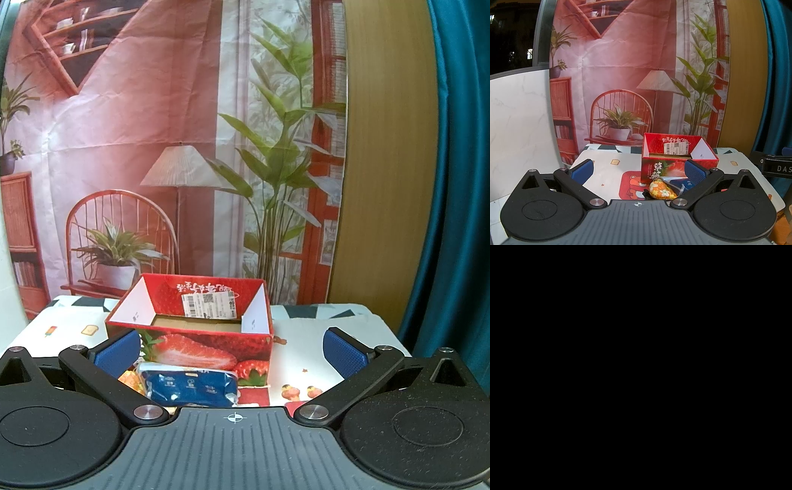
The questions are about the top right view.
<question>I'd like the distance from the camera to the white marble panel @ <518, 122>. Give it in m. A rough figure will do. Reply in plain English.</question>
<answer>The depth is 0.82 m.</answer>
<question>Which is the more faraway one, the open red strawberry-print box @ <678, 160> or point <597, 98>? Reply in plain English.</question>
<answer>Looks like point <597, 98>.</answer>
<question>Which is nearer to us in this shot, point <595, 51> or the orange floral soft pouch @ <661, 191>? Reply in plain English.</question>
<answer>The orange floral soft pouch @ <661, 191> is the nearer one.</answer>
<question>Estimate the camera's range to point <639, 118>. Give it in m. A rough figure will do. Reply in plain English.</question>
<answer>Point <639, 118> sits about 0.90 m away.</answer>
<question>Guess how far point <650, 32> is from the lens. Give it in m. A rough figure will do. Reply in plain English.</question>
<answer>I'd say 0.70 m.</answer>
<question>What is the distance between the camera and the printed room backdrop @ <631, 75> (m)? A rough figure will do. Reply in plain English.</question>
<answer>Estimated at 0.80 m.</answer>
